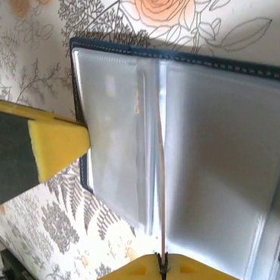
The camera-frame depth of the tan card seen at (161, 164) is 14 cm.
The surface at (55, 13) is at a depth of 20 cm.
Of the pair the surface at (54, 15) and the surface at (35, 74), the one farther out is the surface at (35, 74).
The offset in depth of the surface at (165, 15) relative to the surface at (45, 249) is -20 cm.
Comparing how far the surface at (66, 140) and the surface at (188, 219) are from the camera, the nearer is the surface at (188, 219).
